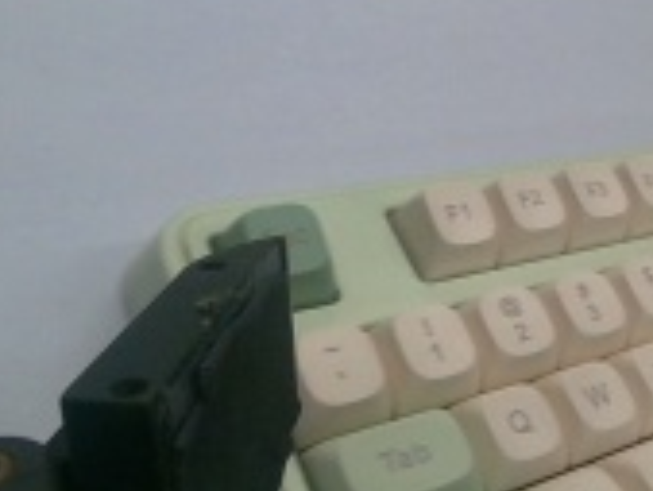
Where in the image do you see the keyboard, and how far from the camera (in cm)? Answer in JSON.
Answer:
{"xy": [593, 206], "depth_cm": 18.2}

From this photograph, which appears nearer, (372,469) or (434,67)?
(372,469)

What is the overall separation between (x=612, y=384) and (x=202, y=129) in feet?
0.427

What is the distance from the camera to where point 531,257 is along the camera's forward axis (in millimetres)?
178

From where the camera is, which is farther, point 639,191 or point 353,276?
point 639,191

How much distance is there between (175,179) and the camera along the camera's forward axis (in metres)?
0.219

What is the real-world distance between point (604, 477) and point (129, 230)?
0.121m

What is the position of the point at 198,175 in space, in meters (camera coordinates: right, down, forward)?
(-0.031, -0.017, 0.221)

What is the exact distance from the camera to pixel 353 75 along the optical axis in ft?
0.866

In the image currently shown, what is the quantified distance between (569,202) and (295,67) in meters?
0.109

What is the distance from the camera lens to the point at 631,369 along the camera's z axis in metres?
0.159

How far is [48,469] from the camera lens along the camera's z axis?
72 millimetres

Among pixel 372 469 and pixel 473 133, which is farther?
pixel 473 133

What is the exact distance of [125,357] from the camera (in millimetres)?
77

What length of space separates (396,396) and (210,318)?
70mm

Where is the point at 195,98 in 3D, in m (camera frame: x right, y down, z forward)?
(-0.034, -0.040, 0.241)

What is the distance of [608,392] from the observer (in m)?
0.153

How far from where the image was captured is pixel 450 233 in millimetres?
167
